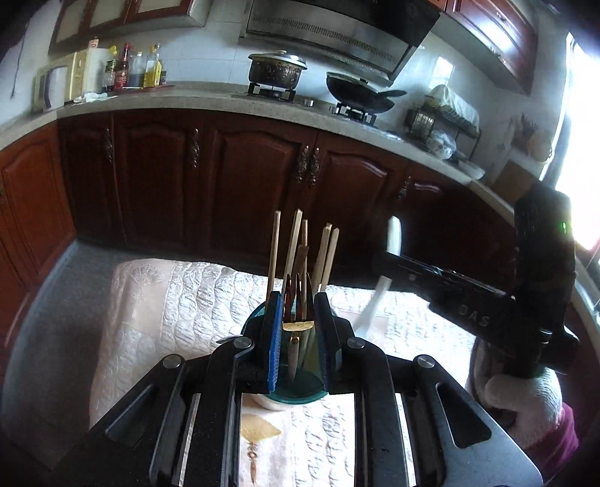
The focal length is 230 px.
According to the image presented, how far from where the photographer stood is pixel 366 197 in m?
0.93

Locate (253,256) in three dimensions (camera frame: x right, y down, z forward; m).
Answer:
(-0.203, 0.053, 1.077)

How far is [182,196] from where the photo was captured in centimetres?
84.2

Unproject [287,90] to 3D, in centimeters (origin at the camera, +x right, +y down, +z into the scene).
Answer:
(-4.2, -69.5, 87.1)

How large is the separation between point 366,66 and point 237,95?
0.79 meters

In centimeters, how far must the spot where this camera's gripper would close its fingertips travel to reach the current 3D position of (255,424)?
24.2

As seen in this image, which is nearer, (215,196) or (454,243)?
(215,196)

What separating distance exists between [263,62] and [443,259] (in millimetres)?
1253

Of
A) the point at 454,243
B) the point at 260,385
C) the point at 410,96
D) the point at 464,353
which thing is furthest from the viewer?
the point at 410,96

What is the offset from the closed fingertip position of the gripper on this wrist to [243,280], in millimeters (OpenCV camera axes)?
(-88, 24, 241)

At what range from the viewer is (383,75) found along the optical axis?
100.5 cm

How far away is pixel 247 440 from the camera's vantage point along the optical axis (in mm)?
218

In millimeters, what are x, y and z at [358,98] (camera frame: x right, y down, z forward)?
(263, -624, 814)

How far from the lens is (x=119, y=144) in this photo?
648mm

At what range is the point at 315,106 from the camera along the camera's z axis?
87.1 cm

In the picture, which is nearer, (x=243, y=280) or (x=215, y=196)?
(x=243, y=280)

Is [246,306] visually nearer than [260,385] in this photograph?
No

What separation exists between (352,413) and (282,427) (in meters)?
0.11

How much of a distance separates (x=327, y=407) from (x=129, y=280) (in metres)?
0.38

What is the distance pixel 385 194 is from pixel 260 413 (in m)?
0.91

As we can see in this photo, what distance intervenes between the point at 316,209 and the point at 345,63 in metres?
0.89

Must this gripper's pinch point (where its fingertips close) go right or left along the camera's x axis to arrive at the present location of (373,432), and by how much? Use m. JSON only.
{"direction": "right", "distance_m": 0.020}

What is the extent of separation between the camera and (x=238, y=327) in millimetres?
340

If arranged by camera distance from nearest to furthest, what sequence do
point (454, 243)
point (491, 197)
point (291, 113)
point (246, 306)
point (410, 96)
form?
point (246, 306) → point (291, 113) → point (491, 197) → point (454, 243) → point (410, 96)

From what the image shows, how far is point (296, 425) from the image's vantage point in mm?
252

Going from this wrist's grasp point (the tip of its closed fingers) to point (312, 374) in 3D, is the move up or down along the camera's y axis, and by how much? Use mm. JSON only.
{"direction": "down", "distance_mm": 109}

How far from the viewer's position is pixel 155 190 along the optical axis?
0.81 meters
